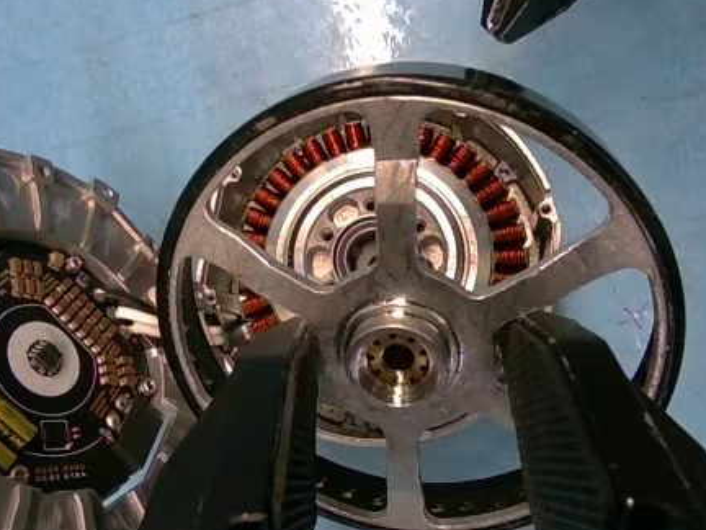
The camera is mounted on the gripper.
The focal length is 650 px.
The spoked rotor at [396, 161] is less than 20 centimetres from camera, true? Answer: Yes.
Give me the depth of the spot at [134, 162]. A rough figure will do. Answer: Approx. 22 centimetres.
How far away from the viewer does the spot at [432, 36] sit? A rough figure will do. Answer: Approx. 21 centimetres.
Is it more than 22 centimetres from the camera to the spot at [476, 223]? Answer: No.
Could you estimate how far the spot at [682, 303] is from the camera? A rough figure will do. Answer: Approx. 9 centimetres.
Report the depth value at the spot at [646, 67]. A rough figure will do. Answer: Approx. 19 centimetres.
